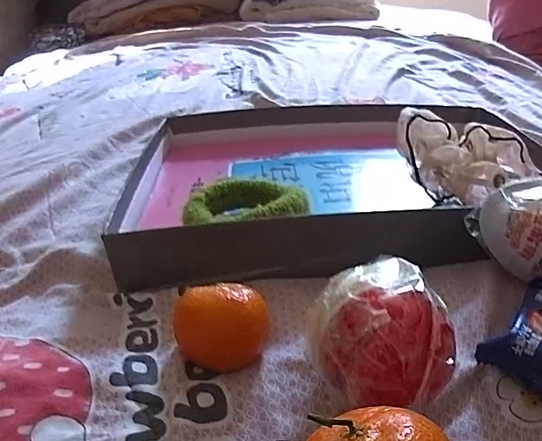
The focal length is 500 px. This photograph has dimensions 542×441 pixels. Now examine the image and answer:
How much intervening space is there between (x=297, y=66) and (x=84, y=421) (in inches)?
24.27

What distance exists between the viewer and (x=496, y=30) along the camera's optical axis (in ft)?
3.092

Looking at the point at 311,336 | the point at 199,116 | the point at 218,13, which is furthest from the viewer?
the point at 218,13

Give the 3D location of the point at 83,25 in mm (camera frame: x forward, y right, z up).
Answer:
(1286, -558, 575)

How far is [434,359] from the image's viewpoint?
0.145 meters

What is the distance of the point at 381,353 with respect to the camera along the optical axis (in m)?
0.149

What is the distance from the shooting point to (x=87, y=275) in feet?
0.937

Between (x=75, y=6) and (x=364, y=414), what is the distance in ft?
4.846

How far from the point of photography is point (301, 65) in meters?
0.710

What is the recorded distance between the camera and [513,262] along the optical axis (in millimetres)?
223

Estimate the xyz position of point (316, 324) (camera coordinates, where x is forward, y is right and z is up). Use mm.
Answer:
(171, 16, -37)

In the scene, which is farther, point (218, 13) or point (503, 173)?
point (218, 13)

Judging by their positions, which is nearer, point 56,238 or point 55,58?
point 56,238

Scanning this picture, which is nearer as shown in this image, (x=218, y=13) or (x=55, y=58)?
(x=55, y=58)

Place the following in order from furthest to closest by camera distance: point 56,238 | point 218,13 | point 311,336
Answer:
point 218,13, point 56,238, point 311,336

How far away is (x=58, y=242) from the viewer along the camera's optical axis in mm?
309

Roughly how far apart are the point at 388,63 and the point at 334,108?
31.7cm

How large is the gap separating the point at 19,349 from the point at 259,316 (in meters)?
0.125

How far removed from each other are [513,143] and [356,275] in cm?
20.9

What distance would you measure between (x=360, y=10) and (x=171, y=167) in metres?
1.090

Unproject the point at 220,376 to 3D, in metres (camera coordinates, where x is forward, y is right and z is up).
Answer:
(0.198, -0.022, -0.063)

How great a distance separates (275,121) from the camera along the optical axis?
0.457 meters

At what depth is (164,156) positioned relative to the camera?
0.423 metres
